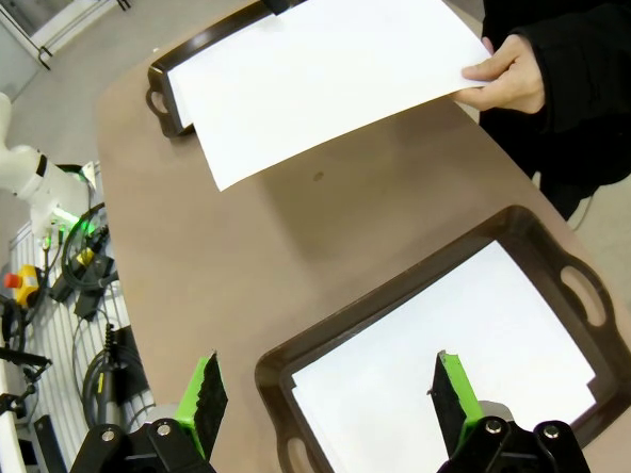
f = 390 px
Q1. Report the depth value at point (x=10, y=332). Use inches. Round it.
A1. About 30 inches

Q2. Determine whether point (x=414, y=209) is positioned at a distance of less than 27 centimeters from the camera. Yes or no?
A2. No

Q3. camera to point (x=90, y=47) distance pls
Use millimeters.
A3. About 3005 millimeters

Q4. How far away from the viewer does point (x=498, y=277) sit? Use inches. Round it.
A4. About 17 inches

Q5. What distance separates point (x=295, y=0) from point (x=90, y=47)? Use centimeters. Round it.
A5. About 340 centimeters

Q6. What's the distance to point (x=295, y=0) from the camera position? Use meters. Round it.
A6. About 0.76 meters

